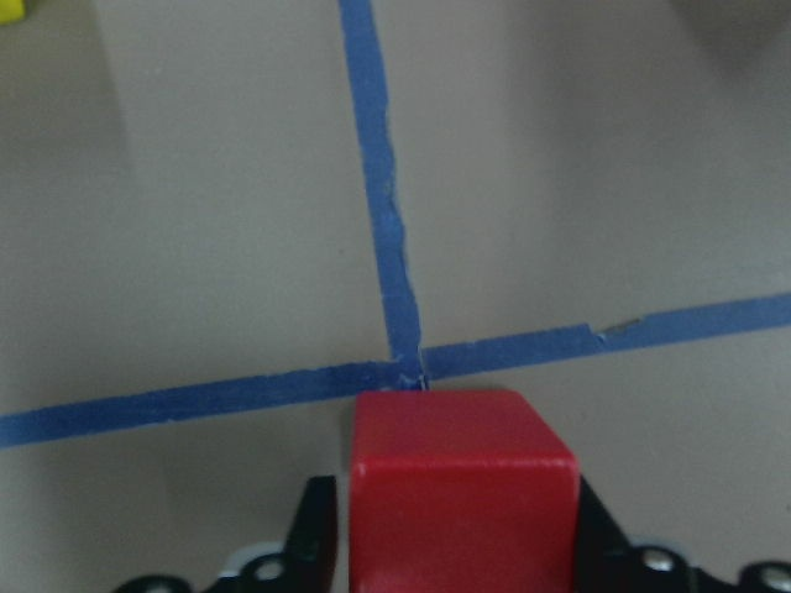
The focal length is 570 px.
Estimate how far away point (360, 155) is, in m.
0.158
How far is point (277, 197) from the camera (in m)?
0.159
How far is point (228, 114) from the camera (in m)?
0.155
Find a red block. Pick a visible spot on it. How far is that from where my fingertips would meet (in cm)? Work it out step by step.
Where the fingertips would meet: pixel (443, 503), depth: about 16.0 cm
Red block: pixel (465, 482), depth: about 12.1 cm
Ahead = object depth - fingertip depth = 12.1 - 16.0 = -3.9 cm
Right of the fingertips: about 0.2 cm
Down from the fingertips: about -1.9 cm
Total distance = sqrt(ahead^2 + right^2 + down^2) = sqrt((-3.9)^2 + 0.2^2 + (-1.9)^2) = 4.3 cm
